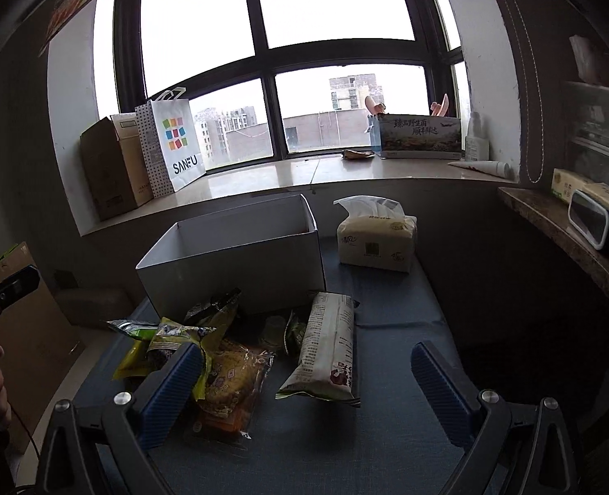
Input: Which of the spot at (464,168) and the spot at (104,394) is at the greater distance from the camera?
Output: the spot at (464,168)
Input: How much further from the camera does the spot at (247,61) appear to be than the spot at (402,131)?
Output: about 0.139 m
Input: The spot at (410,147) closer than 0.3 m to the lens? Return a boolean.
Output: false
